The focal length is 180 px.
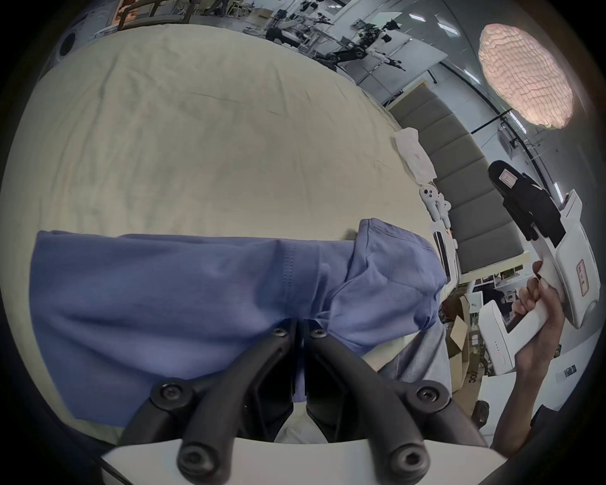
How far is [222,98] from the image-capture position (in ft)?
0.58

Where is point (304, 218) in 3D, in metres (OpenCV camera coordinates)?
(0.001, -0.026, 0.186)

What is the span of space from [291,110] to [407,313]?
33.7 cm

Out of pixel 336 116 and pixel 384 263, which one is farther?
pixel 336 116

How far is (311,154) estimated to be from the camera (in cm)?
23.3

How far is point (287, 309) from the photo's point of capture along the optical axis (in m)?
0.12

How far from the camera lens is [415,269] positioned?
170mm

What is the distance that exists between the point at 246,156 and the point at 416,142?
66.1cm

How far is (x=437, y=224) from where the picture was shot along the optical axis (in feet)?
1.68

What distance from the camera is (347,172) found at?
268 mm

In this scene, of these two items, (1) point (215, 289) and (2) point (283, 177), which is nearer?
(1) point (215, 289)

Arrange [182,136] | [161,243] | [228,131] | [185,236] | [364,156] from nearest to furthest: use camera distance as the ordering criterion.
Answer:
[161,243] < [185,236] < [182,136] < [228,131] < [364,156]

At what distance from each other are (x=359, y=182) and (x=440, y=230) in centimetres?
45.3

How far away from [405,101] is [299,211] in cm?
126.8

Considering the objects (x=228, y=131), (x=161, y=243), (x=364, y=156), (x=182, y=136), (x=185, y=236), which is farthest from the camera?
(x=364, y=156)

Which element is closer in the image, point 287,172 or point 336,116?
point 287,172

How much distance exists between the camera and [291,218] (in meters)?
0.18

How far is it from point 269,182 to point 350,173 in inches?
6.22

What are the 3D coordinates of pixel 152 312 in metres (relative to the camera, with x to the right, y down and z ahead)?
(-0.088, 0.041, 0.075)

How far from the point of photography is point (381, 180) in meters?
0.34

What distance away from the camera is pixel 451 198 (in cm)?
66.5

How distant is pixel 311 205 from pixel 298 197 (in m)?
0.02

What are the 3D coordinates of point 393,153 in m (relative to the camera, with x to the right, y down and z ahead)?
(0.297, -0.295, 0.493)
